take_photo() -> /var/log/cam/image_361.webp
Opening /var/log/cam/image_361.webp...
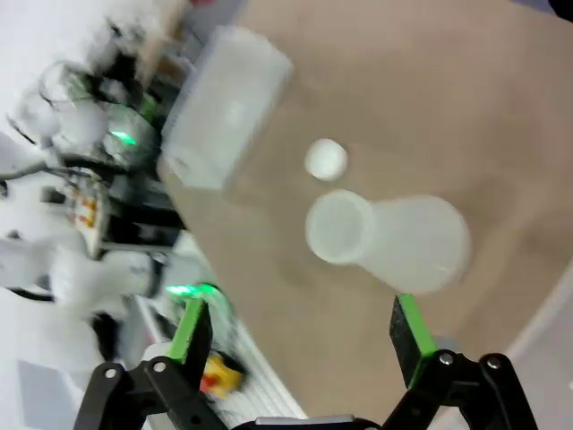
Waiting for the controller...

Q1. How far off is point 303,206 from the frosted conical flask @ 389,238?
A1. 10.1 inches.

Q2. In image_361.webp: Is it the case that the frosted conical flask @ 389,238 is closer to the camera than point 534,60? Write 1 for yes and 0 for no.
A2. 1

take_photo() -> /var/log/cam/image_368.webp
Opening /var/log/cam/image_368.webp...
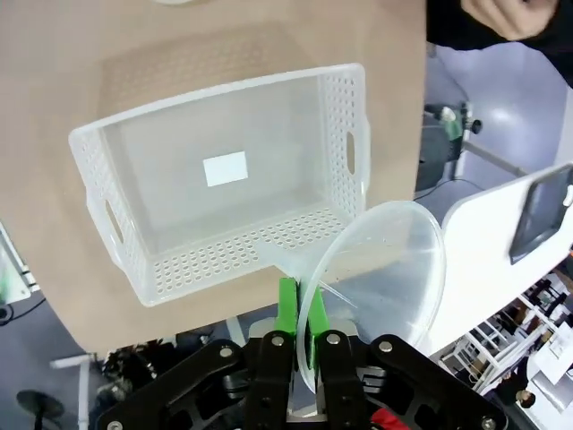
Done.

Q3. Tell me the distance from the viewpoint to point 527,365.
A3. 105.2 inches.

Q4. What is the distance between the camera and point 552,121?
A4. 83.2 inches.

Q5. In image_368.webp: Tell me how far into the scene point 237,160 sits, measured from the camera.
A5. 15.0 inches.

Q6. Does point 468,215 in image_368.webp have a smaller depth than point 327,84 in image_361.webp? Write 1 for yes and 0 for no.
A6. 0

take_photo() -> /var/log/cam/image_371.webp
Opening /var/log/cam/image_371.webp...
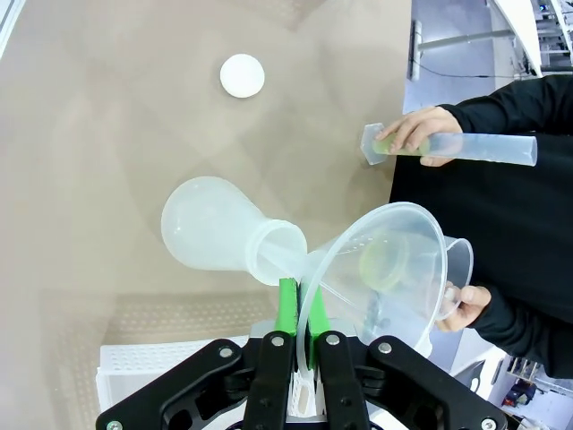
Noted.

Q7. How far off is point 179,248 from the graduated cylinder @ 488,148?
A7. 14.5 inches.

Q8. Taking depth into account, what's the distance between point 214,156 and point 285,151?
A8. 3.8 inches.

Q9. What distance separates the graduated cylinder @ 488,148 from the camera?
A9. 12.2 inches.

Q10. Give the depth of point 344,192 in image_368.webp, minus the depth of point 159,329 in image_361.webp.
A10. -18.5 inches.

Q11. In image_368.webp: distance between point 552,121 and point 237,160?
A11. 122.5 inches.

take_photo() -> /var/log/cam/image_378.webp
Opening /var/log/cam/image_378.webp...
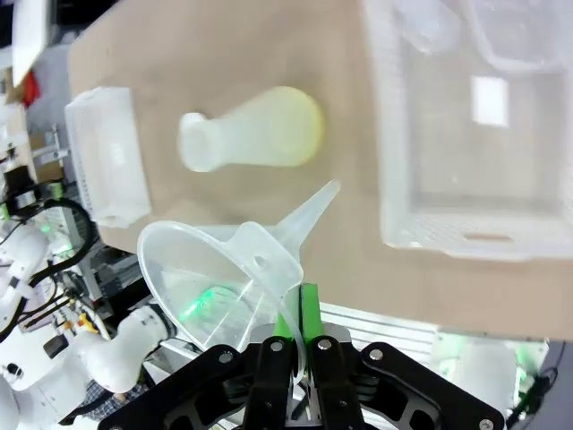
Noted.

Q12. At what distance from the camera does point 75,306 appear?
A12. 71.3 inches.

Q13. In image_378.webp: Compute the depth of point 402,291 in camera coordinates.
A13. 16.3 inches.

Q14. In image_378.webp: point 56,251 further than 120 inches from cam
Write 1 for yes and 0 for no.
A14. 0

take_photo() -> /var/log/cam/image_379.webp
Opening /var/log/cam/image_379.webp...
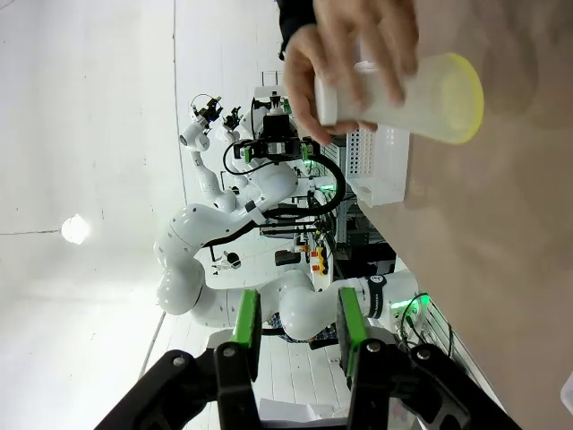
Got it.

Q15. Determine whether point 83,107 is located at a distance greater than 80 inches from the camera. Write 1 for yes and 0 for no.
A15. 1

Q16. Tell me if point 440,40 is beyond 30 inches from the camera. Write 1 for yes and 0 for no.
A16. 0

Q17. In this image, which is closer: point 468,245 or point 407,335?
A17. Point 468,245.

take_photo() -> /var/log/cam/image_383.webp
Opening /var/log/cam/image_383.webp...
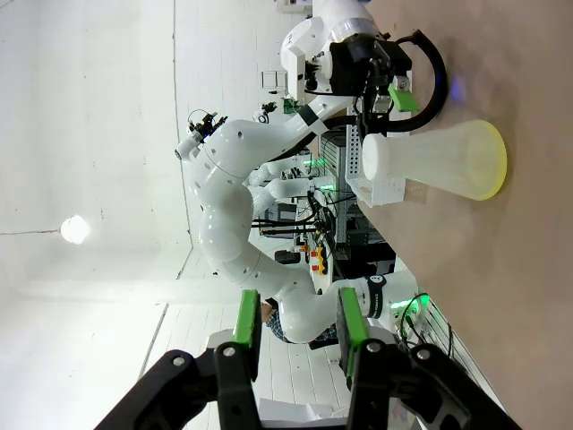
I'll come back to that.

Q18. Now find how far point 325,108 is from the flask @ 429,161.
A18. 10.2 inches.

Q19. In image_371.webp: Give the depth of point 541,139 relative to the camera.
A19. 15.8 inches.

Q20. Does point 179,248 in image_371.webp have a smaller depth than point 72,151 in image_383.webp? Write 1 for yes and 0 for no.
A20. 1

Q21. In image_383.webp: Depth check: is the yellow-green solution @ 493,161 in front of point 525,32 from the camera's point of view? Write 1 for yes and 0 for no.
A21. 0

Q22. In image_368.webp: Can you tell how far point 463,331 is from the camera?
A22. 37.5 inches.

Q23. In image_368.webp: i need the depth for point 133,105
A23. 11.9 inches.

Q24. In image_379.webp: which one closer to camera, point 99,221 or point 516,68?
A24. Point 516,68.

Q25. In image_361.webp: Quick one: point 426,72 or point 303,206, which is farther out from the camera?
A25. Point 303,206.

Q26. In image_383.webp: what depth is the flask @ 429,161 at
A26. 13.3 inches.

